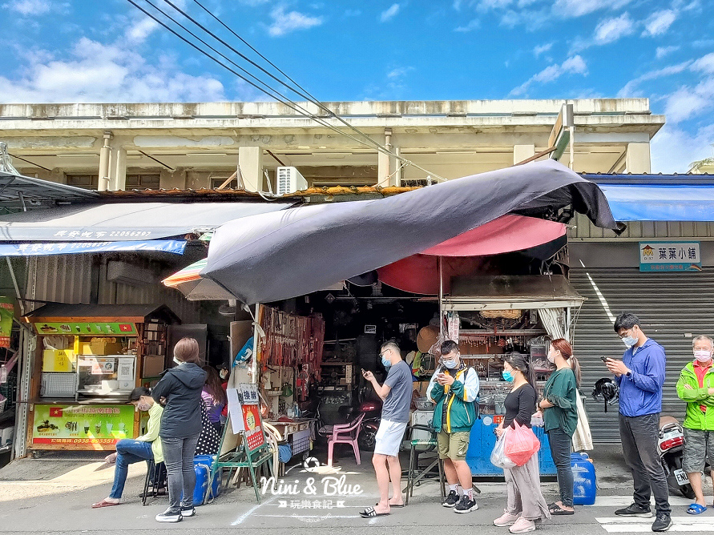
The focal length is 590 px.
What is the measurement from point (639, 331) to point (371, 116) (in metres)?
11.4

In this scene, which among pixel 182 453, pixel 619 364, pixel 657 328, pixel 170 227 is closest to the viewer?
pixel 619 364

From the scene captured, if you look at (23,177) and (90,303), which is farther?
(90,303)

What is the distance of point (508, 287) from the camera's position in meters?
7.18

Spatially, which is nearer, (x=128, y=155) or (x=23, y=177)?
(x=23, y=177)

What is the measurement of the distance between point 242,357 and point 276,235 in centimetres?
265

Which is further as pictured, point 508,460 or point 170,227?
point 170,227

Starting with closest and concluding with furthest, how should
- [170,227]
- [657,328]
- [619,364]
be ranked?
[619,364]
[170,227]
[657,328]

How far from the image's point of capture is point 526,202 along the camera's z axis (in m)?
4.96

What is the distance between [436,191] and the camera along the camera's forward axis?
16.5 ft

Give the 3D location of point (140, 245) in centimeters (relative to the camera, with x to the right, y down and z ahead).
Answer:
(-234, -24, 659)

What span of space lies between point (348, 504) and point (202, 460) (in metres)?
1.66

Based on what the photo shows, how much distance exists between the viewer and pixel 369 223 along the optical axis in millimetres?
4976

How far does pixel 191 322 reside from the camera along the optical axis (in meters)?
10.8

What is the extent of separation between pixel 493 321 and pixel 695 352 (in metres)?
2.88

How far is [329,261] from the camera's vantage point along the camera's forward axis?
507 cm

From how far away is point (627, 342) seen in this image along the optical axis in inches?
195

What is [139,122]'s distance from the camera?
601 inches

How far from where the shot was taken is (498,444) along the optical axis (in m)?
5.12

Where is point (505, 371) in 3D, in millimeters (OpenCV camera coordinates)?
(1379, 964, 5346)

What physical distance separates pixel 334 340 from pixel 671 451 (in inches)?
249

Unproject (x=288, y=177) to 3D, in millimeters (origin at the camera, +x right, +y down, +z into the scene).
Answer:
(-1042, -1382, 9093)

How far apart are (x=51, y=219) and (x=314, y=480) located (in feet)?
15.6
